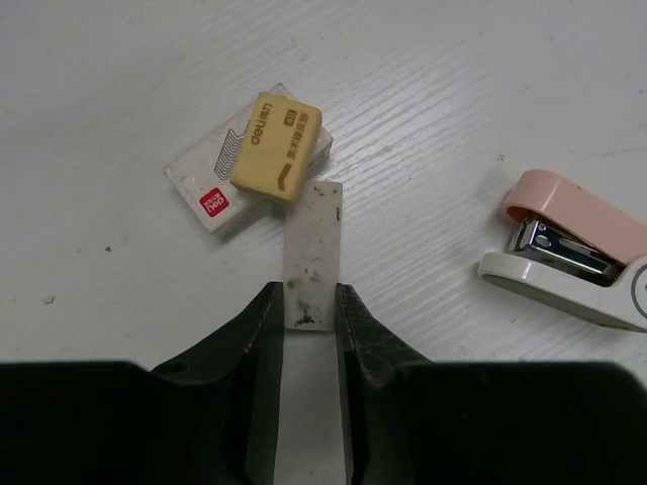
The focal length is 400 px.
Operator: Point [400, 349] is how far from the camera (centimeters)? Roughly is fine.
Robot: about 8 centimeters
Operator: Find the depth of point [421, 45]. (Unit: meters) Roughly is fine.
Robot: about 0.16 meters
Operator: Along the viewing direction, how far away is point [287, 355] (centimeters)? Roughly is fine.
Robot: about 15 centimeters
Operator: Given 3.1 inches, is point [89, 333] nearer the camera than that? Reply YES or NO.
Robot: NO
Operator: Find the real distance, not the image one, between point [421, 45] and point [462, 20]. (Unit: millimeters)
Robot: about 21 millimeters
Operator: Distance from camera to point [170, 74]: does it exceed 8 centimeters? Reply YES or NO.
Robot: YES
